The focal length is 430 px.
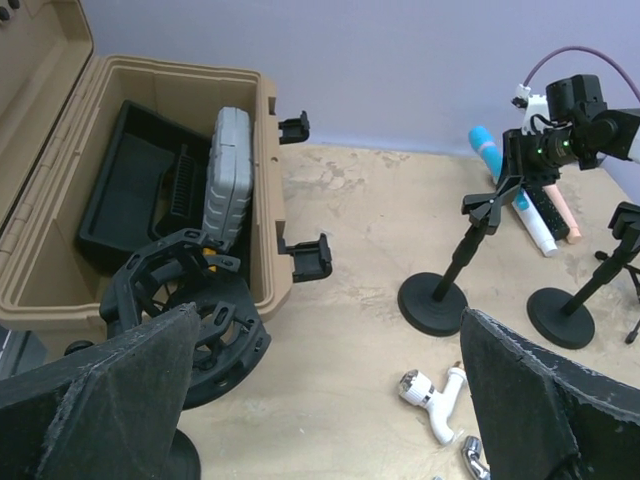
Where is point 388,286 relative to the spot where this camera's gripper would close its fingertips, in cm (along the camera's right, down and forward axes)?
(10.3, 4.6, 51.0)

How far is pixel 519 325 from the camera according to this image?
0.645 m

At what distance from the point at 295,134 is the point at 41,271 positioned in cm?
37.1

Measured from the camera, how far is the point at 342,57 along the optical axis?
2.561 ft

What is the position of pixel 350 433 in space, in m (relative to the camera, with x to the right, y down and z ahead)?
(0.036, 0.227, 0.500)

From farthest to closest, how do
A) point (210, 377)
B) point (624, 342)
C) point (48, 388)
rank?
point (624, 342) > point (210, 377) > point (48, 388)

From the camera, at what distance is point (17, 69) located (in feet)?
1.541

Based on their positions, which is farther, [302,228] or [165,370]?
[302,228]

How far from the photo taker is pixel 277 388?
0.524m

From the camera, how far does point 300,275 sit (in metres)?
0.478

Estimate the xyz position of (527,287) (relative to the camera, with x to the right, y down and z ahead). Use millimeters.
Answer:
(352, 81, 701)

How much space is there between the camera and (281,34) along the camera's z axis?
74.2 centimetres

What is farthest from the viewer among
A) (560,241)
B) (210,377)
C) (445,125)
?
(445,125)

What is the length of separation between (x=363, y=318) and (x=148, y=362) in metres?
0.520

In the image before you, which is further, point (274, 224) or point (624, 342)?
point (624, 342)

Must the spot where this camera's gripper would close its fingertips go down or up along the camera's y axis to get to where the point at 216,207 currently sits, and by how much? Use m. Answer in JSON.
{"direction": "up", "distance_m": 0.066}

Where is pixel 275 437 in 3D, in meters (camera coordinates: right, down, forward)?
(-0.050, 0.223, 0.486)

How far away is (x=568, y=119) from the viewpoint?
0.555m

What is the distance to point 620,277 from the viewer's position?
0.756 meters

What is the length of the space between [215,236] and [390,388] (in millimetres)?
303

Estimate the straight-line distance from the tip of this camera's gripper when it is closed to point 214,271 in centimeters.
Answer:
16.5

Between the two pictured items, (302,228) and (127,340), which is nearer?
(127,340)

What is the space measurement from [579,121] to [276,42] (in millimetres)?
503

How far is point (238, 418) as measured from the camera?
49.5cm

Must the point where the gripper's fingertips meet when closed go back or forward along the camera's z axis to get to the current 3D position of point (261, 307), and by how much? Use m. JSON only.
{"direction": "forward", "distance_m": 0.245}

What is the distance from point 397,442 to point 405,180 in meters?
0.504

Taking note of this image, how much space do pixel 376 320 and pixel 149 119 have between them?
0.452 meters
